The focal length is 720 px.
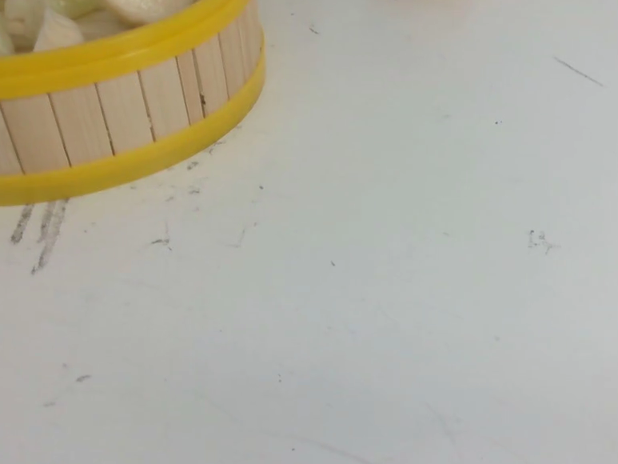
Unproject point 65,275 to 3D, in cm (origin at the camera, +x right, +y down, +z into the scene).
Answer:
(-9.5, 1.7, 30.4)

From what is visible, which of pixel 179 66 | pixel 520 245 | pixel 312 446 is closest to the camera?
pixel 312 446

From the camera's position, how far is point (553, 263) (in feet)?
0.969

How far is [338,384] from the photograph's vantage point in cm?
25.7

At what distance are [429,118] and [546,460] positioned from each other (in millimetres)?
202

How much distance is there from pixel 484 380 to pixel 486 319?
0.029m

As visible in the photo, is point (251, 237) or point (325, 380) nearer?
point (325, 380)

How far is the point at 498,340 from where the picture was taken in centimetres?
26.7

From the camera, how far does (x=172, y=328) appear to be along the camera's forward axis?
28.0 cm

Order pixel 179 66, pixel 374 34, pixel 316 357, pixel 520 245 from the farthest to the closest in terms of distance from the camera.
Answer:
pixel 374 34
pixel 179 66
pixel 520 245
pixel 316 357

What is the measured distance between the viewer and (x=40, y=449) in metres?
0.246

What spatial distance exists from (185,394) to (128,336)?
0.036 m

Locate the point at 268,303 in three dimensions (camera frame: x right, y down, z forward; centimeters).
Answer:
(-1.6, 2.8, 28.7)

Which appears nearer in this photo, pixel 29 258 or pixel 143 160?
pixel 29 258

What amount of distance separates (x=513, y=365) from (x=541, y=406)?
19 mm

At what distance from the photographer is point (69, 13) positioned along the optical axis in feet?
1.335

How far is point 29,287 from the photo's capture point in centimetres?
30.0

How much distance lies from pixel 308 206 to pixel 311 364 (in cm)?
8.8

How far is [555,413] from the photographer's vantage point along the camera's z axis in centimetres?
24.2

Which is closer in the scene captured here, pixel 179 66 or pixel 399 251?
pixel 399 251

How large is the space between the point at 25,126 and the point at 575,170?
245 millimetres

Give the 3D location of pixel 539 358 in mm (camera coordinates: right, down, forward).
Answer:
(85, 47, 259)

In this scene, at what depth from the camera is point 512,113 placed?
14.96 inches
